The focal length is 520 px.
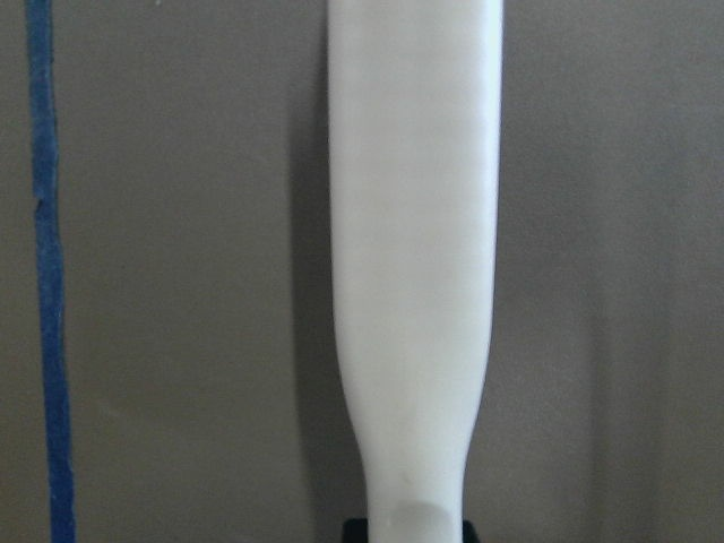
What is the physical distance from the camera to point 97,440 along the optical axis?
20.3 cm

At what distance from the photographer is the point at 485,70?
0.102 metres

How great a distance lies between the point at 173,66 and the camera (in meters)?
0.191

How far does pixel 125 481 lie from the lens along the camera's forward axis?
20.4 cm

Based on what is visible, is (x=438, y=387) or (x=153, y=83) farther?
(x=153, y=83)

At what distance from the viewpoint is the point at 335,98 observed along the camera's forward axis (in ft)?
0.347

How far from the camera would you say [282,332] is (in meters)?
0.198

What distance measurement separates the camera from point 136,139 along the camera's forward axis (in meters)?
0.193

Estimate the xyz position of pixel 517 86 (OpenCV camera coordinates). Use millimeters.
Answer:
(55, -66, 188)

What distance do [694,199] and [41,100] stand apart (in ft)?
0.793

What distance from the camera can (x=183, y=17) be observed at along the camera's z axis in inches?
7.45

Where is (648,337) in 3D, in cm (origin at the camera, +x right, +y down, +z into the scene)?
(10.6, 2.5, 19.4)

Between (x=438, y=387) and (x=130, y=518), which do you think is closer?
(x=438, y=387)

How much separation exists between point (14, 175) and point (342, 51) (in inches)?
6.17

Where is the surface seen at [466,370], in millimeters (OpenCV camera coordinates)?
(20, 20, 102)

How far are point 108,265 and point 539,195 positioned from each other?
163 mm

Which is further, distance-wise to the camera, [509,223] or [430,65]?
[509,223]

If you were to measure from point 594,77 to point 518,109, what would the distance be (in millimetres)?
29

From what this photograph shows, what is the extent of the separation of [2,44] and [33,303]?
0.096 m

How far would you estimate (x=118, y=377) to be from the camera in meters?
0.201

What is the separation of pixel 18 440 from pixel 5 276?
0.212ft
